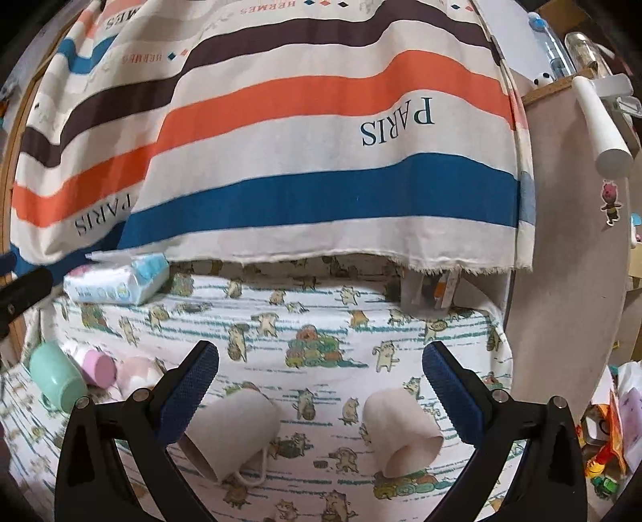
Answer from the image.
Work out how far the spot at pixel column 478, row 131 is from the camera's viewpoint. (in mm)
Close to 202 mm.
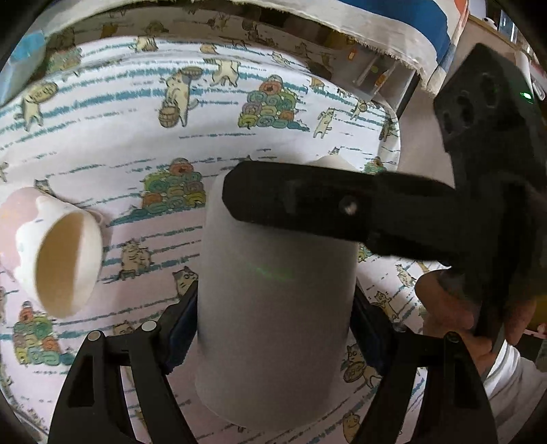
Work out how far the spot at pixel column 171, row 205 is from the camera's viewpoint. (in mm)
Close to 210 mm.
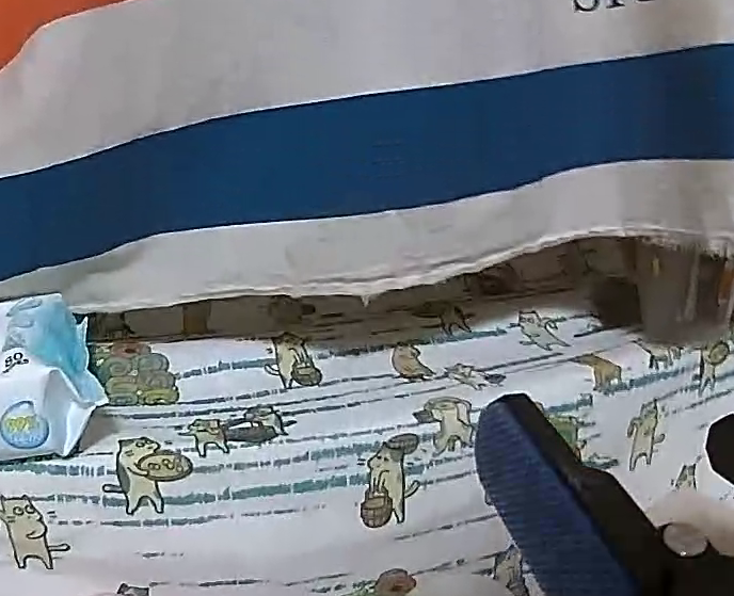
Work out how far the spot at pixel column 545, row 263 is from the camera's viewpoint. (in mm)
Close to 556 mm.
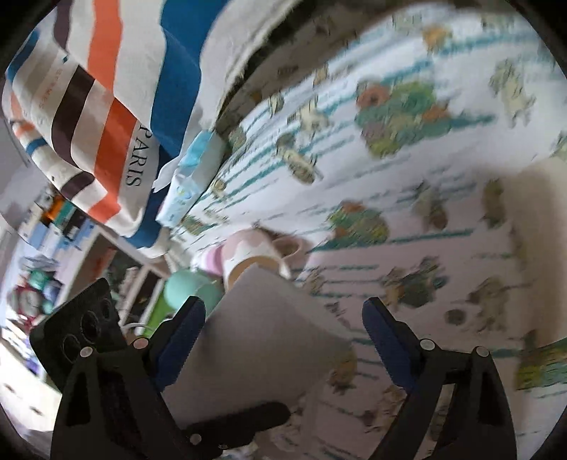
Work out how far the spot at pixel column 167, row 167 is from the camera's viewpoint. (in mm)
Close to 318 mm.
